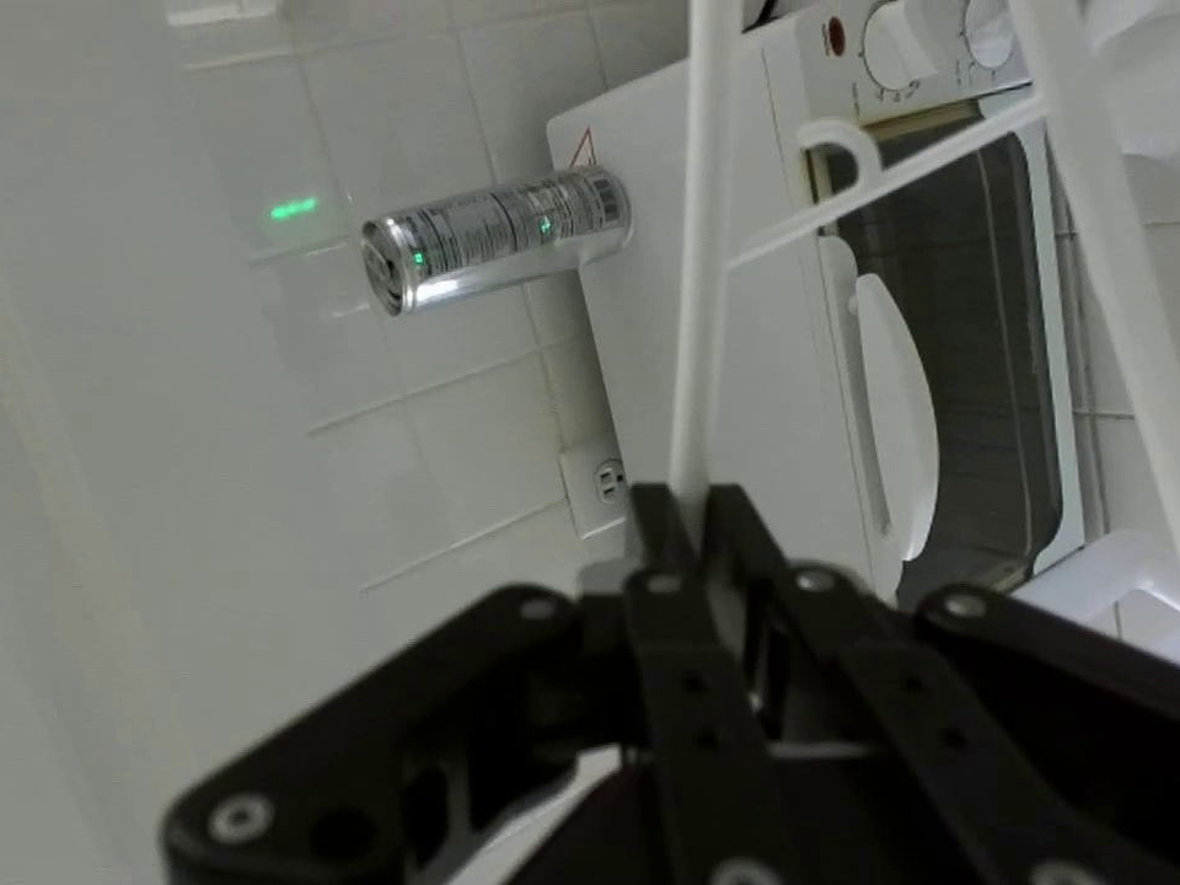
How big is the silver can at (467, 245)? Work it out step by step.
Physical span: about 16.2 cm
Edges: (368, 272), (627, 202)
Span in pixels = sqrt((627 - 368)^2 + (272 - 202)^2) = 268 px
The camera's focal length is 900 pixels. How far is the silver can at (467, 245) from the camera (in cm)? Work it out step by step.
Depth = focal length * physical span / span in pixels = 900 * 16.2 / 268 = 54.4 cm
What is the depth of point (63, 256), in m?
0.519
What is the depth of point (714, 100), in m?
0.140
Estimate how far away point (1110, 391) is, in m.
0.547
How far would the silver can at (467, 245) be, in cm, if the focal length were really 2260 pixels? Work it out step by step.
Depth = focal length * physical span / span in pixels = 2260 * 16.2 / 268 = 136.6 cm
